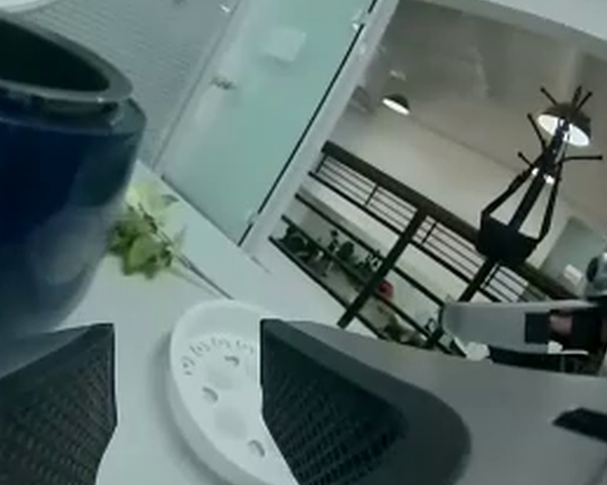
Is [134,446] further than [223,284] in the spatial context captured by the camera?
No

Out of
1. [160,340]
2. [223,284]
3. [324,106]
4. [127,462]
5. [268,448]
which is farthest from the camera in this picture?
[324,106]

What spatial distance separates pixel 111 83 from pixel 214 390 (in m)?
0.290

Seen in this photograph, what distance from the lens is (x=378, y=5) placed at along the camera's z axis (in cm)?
181.5

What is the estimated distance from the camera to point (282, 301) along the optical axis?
581 mm

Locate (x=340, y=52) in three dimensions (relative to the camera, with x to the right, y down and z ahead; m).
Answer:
(0.268, -1.071, 1.915)

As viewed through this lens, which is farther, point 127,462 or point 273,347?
point 127,462

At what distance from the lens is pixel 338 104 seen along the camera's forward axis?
81.12 inches

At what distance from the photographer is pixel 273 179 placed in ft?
7.090

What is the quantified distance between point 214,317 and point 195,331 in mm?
32

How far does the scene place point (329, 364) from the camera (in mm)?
80

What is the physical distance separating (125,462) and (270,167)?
203.3 cm

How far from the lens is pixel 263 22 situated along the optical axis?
2.094m

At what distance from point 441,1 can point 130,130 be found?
2451mm

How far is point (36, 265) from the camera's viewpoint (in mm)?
142

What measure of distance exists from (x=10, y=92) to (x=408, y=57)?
17.779ft

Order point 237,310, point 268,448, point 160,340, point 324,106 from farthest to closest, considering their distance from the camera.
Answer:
point 324,106, point 237,310, point 160,340, point 268,448

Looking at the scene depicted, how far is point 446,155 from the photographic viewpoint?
17.450 ft

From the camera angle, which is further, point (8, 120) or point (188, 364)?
point (188, 364)

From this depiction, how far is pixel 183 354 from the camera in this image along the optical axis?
333 millimetres

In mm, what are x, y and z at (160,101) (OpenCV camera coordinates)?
(-522, -522, 1181)

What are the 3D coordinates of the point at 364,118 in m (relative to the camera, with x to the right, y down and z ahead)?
(1.057, -1.959, 5.710)

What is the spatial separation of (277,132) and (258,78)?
414 millimetres
